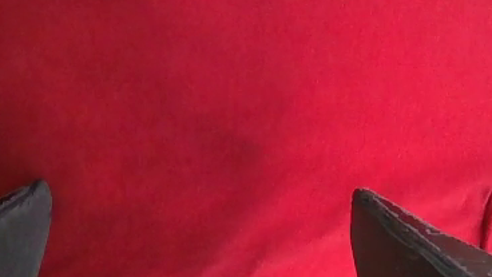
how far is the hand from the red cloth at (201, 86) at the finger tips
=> 3.9 centimetres
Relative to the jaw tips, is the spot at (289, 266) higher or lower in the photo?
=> lower
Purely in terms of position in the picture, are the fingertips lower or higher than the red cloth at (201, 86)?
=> lower
